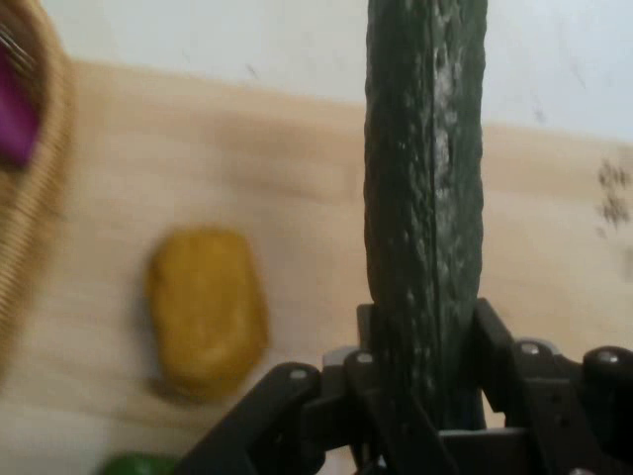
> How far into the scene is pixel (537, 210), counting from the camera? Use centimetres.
Roughly 36.3 cm
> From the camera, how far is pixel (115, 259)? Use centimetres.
Roughly 34.2 cm
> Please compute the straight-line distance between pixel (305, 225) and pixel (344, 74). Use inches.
Roughly 4.1 in
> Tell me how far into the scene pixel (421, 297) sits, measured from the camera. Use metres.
Roughly 0.158 m
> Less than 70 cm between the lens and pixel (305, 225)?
Yep
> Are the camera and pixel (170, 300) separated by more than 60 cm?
Nope
